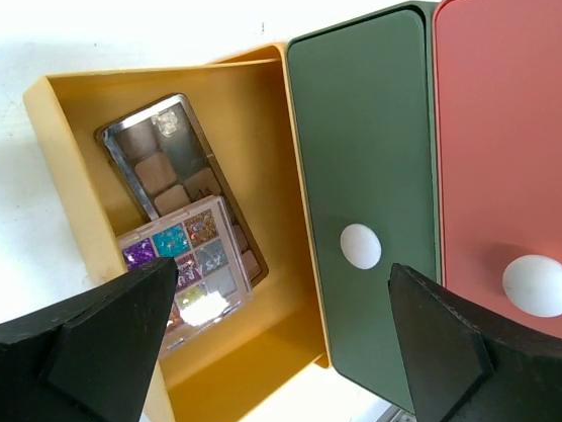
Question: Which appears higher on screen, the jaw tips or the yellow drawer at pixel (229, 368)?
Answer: In the picture, the jaw tips appear higher than the yellow drawer at pixel (229, 368).

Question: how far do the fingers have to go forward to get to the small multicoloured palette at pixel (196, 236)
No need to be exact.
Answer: Looks like 0.06 meters.

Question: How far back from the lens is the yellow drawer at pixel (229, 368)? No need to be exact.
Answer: It's about 0.25 meters away.

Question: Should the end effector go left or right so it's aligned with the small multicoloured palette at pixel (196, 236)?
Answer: It's left for the small multicoloured palette at pixel (196, 236).

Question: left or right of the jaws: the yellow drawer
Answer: The answer is left.

